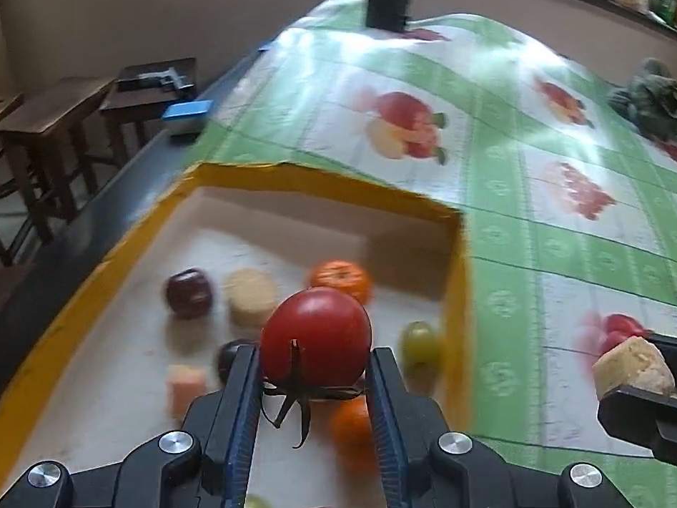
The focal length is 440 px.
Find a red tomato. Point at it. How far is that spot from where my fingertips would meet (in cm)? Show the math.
Where the fingertips would meet: pixel (310, 372), depth ≈ 13.1 cm
Red tomato: pixel (331, 327), depth ≈ 11.2 cm
Ahead = object depth - fingertip depth = 11.2 - 13.1 = -1.9 cm
Right of the fingertips ≈ 0.5 cm
Down from the fingertips ≈ -1.7 cm
Distance = sqrt(ahead^2 + right^2 + down^2) = sqrt((-1.9)^2 + 0.5^2 + (-1.7)^2) = 2.6 cm
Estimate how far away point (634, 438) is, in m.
0.10
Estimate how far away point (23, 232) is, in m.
1.34
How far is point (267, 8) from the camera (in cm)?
127.1
